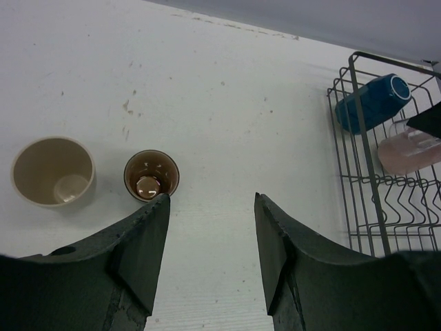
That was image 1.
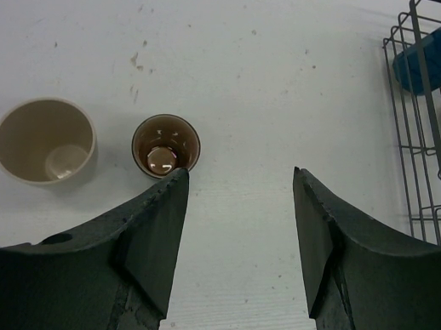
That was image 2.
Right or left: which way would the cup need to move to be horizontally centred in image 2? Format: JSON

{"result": "right"}

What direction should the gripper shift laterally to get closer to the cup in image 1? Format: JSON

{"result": "left"}

